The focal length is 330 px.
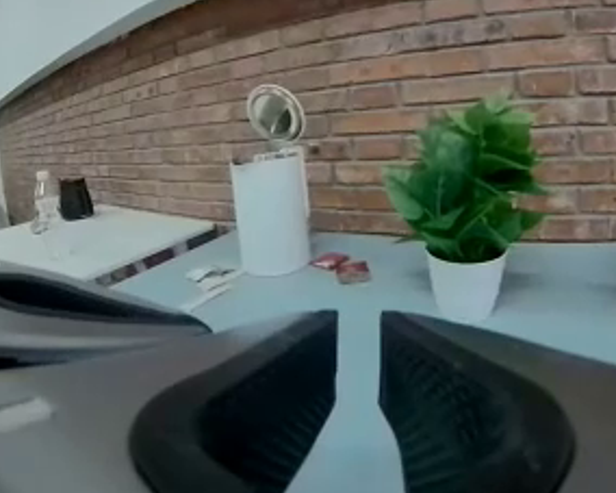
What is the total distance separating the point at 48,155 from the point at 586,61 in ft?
7.857

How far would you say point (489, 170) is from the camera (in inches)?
12.25

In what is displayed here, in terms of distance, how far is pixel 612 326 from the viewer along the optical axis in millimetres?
315

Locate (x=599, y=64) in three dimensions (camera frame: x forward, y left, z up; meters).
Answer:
(0.387, -0.526, 0.297)

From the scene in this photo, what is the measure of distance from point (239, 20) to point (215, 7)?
10.7cm

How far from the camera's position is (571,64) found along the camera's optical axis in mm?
414

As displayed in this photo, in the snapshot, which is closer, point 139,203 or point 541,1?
point 541,1

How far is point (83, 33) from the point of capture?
36.06 inches

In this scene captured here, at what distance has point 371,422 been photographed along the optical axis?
30.4 cm

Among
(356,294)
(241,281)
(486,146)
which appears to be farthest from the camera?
(241,281)

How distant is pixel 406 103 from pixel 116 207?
1230mm

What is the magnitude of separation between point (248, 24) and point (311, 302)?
696 millimetres

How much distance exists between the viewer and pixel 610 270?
41.5 cm

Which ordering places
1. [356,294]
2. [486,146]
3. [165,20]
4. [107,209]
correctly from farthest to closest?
[107,209]
[165,20]
[356,294]
[486,146]

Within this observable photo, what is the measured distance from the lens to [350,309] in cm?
48.7

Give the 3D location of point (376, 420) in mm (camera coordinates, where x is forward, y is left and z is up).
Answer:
(305, -60, -166)

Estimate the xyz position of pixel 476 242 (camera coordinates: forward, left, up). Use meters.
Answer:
(0.358, -0.195, -0.002)

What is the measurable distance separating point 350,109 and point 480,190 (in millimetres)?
434

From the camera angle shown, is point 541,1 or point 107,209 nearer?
point 541,1

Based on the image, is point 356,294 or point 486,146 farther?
point 356,294

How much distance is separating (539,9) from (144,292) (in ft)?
2.956

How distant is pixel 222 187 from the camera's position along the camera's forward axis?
0.943m

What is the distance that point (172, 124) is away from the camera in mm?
974
